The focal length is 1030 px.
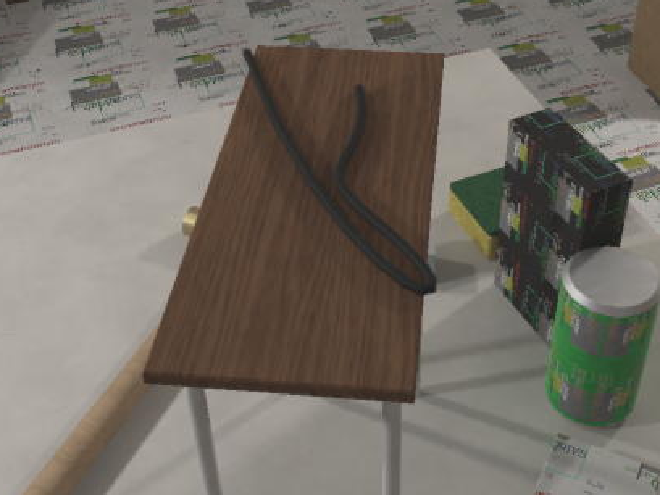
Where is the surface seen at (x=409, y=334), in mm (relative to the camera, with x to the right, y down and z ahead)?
(33, 37, 437)

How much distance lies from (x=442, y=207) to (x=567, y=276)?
255 millimetres

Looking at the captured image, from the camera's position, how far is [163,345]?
43.7 cm

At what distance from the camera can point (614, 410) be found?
726 millimetres

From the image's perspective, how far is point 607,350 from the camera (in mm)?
683

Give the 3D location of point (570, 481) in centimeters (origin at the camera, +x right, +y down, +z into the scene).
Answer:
(15.7, 15.3, 67.6)

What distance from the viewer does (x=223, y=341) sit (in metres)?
0.438

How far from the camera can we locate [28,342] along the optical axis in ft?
2.701

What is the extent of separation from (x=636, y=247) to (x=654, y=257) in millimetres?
18

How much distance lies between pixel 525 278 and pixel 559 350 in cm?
9.5

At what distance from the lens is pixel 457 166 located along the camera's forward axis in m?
0.969

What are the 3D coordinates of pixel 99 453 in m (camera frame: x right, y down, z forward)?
(-0.160, 0.143, 0.730)

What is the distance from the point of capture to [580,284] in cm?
67.7

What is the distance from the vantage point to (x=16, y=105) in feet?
7.068

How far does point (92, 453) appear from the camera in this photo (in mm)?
722
